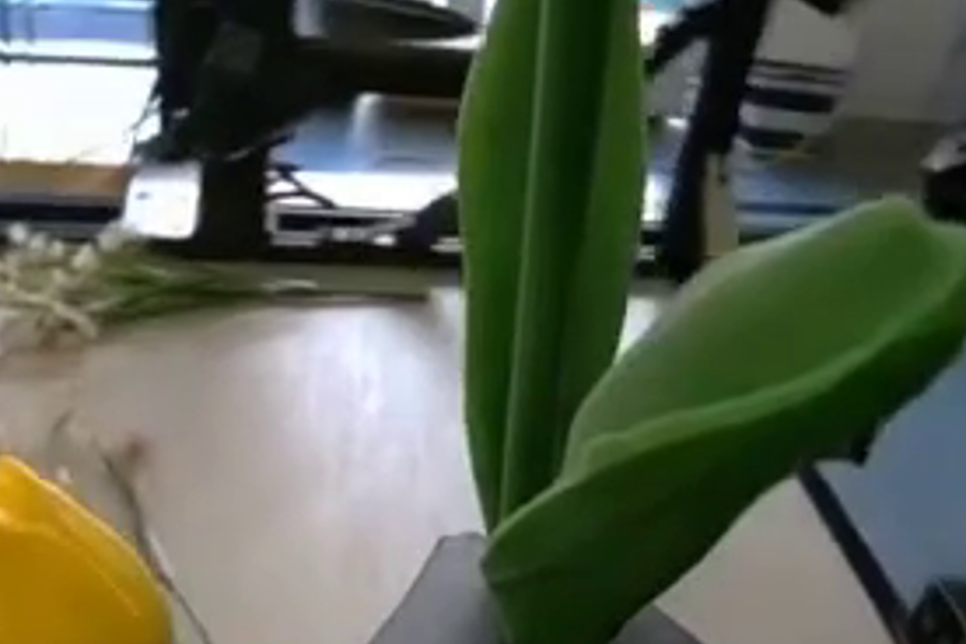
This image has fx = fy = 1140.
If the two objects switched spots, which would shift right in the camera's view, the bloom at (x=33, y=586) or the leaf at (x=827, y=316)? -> The bloom.
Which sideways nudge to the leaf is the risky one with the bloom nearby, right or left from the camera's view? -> Left.
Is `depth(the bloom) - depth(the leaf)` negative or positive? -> Positive.
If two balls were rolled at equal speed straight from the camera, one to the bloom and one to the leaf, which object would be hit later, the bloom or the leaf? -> The bloom.
